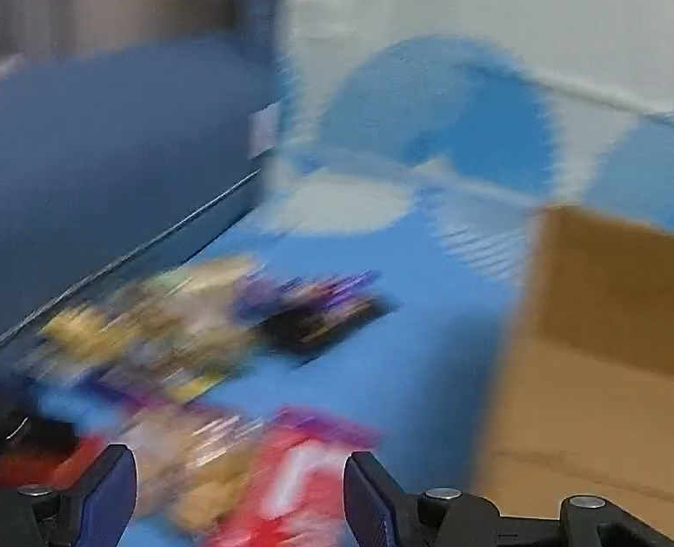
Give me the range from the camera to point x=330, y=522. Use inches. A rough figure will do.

13 in

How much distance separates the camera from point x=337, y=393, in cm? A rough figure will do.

45 cm

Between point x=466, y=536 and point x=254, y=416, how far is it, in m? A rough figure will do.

0.34 m

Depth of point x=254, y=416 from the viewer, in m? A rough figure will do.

0.41 m

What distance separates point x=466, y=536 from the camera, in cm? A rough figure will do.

8 cm

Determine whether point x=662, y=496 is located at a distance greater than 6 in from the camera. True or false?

True

